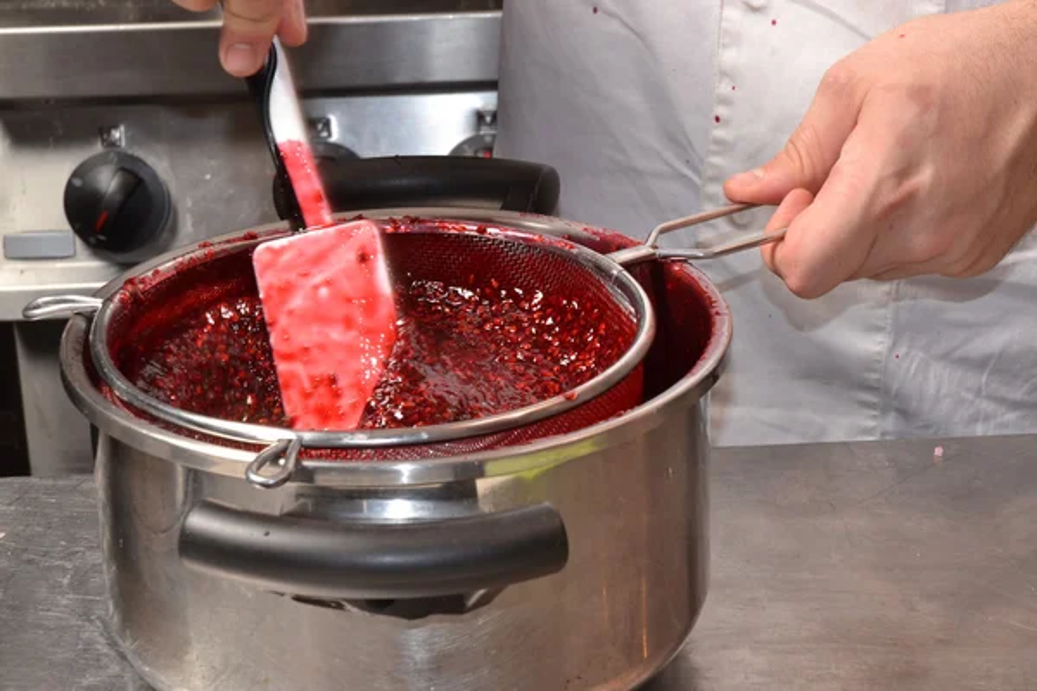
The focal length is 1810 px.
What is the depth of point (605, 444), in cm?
63.0
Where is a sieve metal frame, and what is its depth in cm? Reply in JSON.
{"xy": [410, 432], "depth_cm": 63.8}
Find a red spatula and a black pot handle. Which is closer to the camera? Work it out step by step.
Red spatula: at (320, 278), depth: about 78.7 cm
Black pot handle: at (374, 553), depth: about 59.8 cm
Depths: 59.8 < 78.7
Answer: black pot handle
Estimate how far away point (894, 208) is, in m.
0.814
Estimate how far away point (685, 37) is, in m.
1.005
